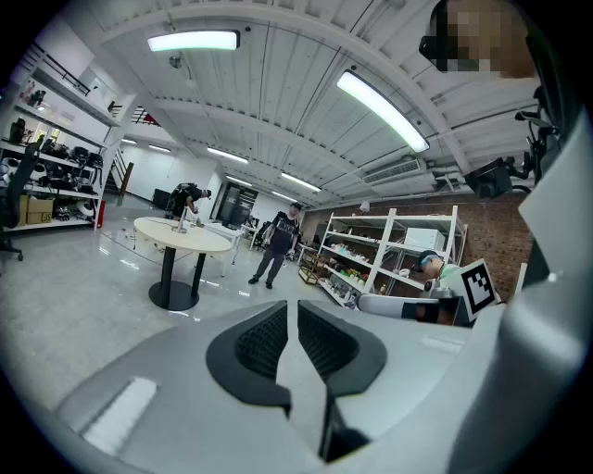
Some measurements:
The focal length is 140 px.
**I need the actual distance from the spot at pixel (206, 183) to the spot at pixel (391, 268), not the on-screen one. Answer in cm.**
597.7cm

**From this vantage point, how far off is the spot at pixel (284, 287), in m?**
2.774m

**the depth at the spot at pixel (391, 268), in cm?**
229.5cm

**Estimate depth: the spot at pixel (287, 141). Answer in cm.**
243.6cm

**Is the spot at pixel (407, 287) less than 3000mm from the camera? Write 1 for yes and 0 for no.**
1

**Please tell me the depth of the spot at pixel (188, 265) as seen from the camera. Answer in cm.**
205.6cm

